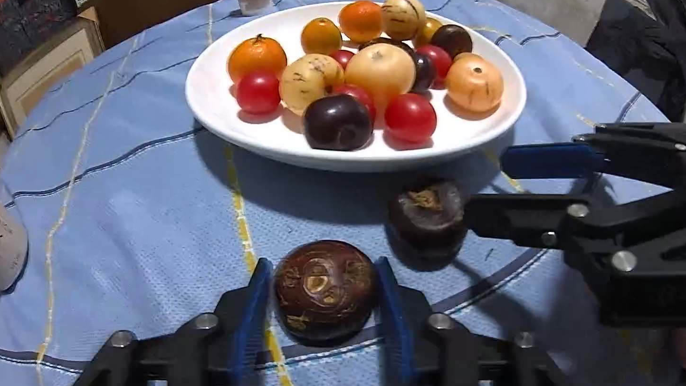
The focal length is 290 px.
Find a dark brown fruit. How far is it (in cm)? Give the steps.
Location: (324, 283)
Endpoints: (277, 301), (375, 280)
Apparent size = √((375 - 277)² + (301 - 280)²) = 100 px
Actual size ≈ 3.8 cm
Depth = focal length · actual size / apparent size = 290 · 3.8 / 100 = 11.0 cm
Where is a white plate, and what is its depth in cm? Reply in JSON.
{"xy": [211, 101], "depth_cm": 18.2}
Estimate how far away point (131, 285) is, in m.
0.126
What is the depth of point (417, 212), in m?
0.123
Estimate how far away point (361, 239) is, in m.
0.140
